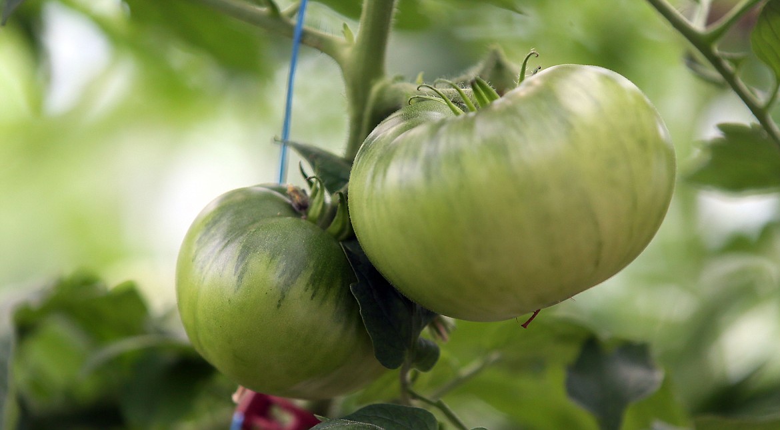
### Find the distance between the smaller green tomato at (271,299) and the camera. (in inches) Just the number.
12.9

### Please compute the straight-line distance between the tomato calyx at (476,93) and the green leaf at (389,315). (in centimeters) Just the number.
8.1

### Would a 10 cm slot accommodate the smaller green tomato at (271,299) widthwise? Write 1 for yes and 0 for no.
1

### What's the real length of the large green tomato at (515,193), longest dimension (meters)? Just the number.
0.094

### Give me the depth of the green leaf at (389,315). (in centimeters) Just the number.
33.5

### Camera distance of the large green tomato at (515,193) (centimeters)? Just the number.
27.9

